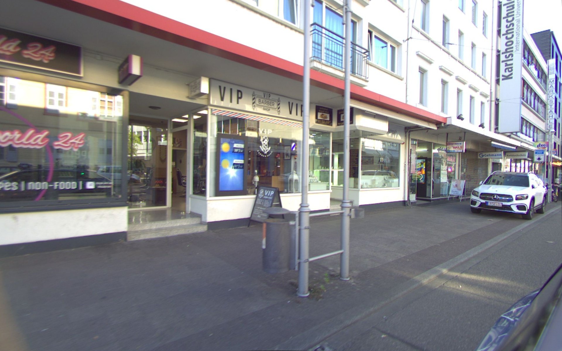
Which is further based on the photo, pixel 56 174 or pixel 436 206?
pixel 436 206

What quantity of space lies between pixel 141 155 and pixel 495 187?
14324 mm

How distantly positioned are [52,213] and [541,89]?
46.7 m

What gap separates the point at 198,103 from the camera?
6.67m

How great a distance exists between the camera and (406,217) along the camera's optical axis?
31.1 feet

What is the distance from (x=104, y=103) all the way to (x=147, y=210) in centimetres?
284

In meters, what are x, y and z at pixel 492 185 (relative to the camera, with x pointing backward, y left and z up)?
(-11.06, -8.21, -0.47)

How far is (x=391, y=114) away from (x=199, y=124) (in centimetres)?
868

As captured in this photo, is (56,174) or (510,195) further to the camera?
(510,195)

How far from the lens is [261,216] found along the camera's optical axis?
23.1ft

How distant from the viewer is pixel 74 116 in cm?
504

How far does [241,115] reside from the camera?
23.4ft

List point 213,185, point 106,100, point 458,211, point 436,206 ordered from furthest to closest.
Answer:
point 436,206, point 458,211, point 213,185, point 106,100

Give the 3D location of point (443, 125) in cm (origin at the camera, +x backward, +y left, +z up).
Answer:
(-1169, -667, 179)

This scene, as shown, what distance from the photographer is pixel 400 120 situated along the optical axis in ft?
37.5

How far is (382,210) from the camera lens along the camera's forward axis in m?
10.7

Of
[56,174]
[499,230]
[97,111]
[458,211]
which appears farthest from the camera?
[458,211]

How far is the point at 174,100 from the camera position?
6.32m

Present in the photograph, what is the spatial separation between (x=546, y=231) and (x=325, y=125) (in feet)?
21.9

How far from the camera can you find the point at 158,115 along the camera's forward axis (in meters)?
8.14

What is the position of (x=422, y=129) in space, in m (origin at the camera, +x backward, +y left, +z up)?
(-13.65, -6.81, 1.92)

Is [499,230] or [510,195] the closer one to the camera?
[499,230]

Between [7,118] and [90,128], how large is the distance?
2335cm
